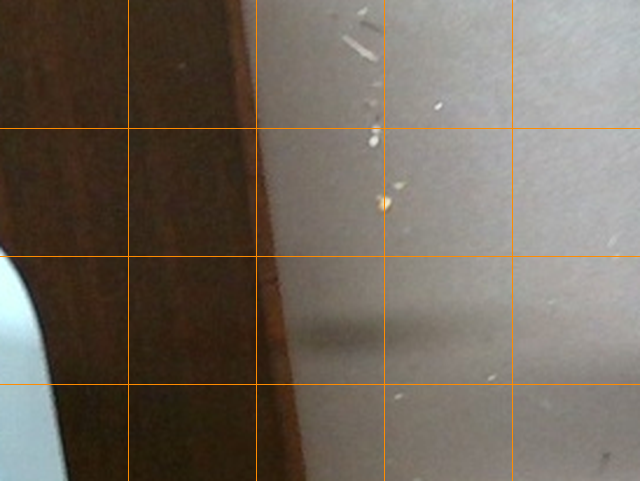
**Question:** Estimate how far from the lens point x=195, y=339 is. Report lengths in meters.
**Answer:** 0.223

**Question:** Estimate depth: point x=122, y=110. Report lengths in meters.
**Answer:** 0.209

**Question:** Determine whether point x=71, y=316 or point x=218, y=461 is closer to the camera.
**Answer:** point x=71, y=316

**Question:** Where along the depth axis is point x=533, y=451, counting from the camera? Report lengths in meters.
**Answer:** 0.238

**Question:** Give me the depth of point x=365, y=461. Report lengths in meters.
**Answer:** 0.259

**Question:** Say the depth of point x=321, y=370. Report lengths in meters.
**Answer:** 0.262

